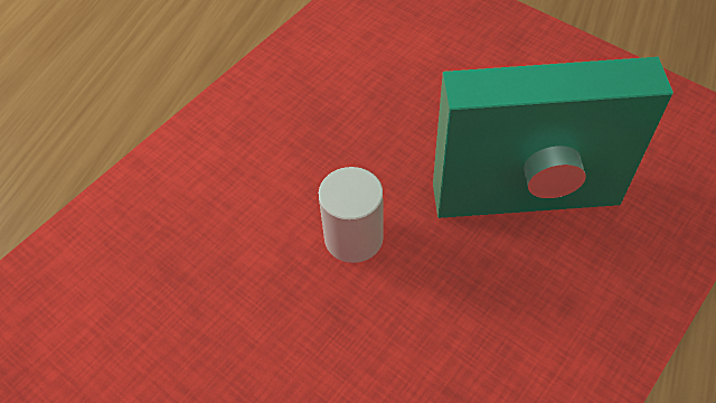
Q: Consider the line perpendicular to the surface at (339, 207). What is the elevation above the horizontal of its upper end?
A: ~90 degrees
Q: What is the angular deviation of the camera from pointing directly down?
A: ~34 degrees
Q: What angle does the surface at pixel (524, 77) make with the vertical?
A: ~90 degrees
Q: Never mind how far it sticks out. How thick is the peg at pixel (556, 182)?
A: ~25 millimeters
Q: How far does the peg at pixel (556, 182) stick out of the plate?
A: ~10 millimeters
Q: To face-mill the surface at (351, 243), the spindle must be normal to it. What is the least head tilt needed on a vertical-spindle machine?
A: ~90 degrees
